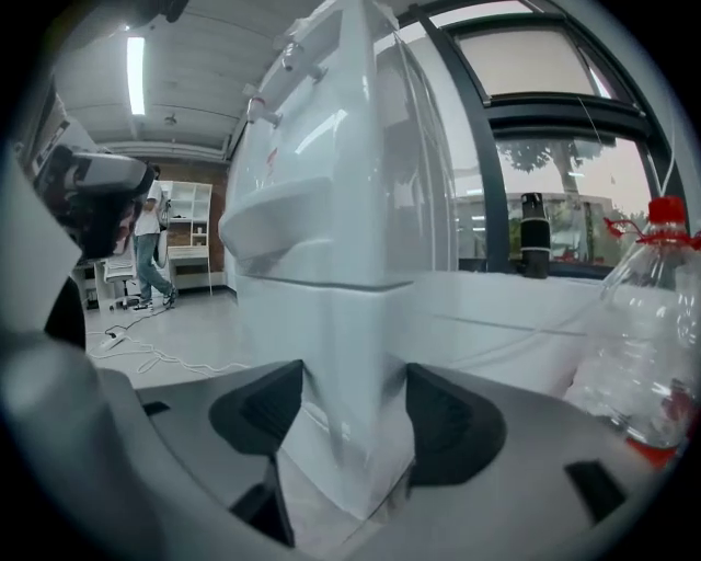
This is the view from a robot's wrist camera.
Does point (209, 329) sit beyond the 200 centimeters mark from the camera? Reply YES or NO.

NO.

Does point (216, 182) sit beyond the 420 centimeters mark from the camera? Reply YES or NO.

NO.

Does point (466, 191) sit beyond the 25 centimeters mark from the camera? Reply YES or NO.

YES.

